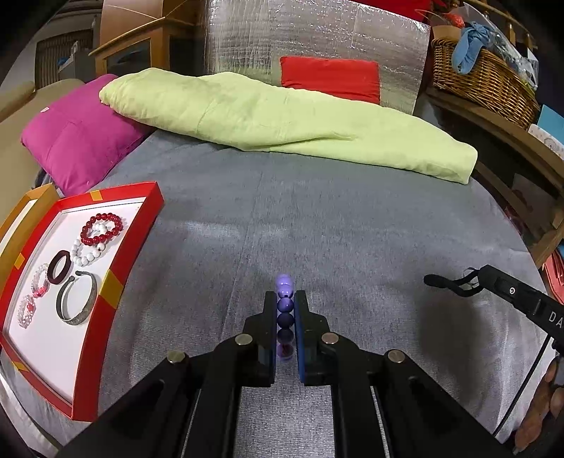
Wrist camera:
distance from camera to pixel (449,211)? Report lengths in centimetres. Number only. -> 29.3
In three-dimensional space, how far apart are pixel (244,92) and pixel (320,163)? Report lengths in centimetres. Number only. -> 25.2
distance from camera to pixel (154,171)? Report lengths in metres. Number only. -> 0.316
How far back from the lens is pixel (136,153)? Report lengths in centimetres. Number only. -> 35.6
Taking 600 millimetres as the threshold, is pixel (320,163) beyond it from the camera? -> no
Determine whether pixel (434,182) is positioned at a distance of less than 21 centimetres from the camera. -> no
